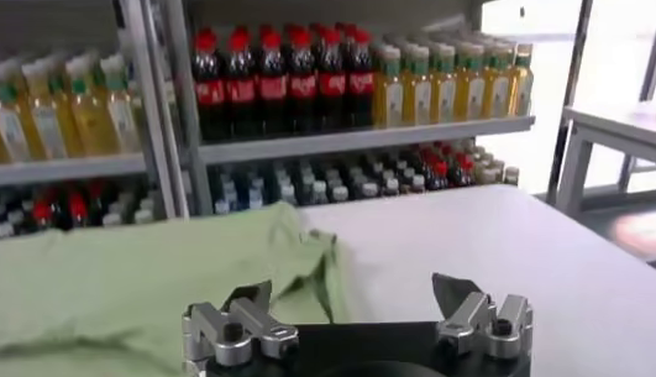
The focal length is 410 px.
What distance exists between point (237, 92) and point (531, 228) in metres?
0.718

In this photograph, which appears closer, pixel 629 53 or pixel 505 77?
pixel 505 77

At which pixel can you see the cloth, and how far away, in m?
(105, 294), 0.339 m

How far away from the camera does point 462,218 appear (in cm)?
44.7

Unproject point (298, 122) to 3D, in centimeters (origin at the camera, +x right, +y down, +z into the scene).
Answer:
(-7.1, -15.9, 100.7)

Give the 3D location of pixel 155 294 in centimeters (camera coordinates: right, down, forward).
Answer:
(-14.2, 8.8, 33.7)

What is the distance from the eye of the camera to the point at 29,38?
1095 millimetres

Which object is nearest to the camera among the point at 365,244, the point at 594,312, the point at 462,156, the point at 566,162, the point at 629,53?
the point at 594,312

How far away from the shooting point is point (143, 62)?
0.760 metres

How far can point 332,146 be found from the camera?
100.7 cm

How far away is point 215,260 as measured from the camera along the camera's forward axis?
0.382 metres

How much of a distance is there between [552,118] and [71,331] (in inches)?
74.77

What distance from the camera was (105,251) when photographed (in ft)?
1.317

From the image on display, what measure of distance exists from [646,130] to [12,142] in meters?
1.287

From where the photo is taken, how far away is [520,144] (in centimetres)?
173.2

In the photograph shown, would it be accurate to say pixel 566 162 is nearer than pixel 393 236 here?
No

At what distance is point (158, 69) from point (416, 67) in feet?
1.942

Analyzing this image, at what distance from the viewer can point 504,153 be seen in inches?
68.29
